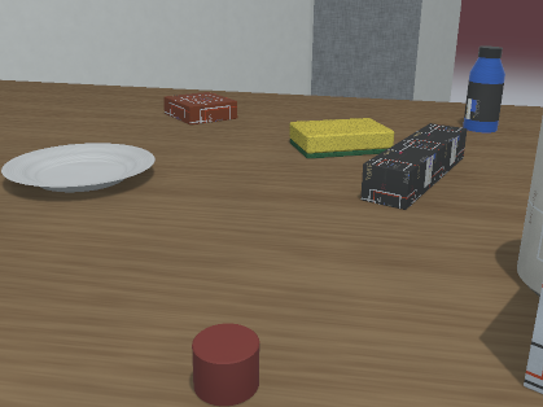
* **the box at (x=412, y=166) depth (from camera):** 496 mm
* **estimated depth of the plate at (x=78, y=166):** 587 mm
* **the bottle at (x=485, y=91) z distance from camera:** 739 mm
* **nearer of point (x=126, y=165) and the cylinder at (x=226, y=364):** The cylinder at (x=226, y=364)
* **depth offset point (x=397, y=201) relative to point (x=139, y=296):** 137 mm
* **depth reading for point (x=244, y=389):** 270 mm
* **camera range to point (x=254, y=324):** 332 mm
